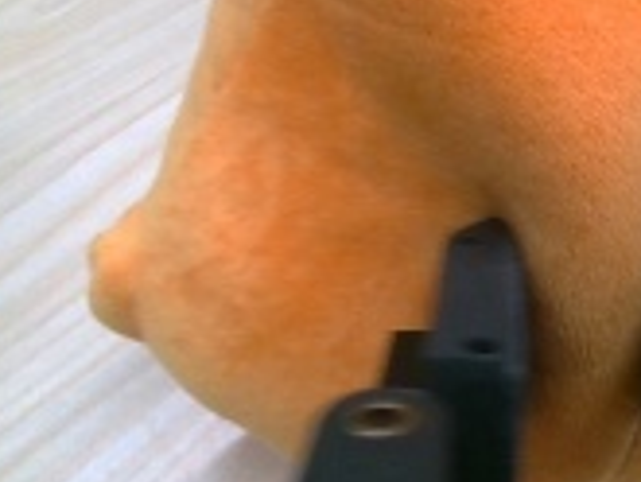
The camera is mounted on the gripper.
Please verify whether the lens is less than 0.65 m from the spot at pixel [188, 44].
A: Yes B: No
A
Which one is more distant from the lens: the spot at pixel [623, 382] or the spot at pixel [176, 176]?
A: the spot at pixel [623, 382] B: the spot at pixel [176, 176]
B
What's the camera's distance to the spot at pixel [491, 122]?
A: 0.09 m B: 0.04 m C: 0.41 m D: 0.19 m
A
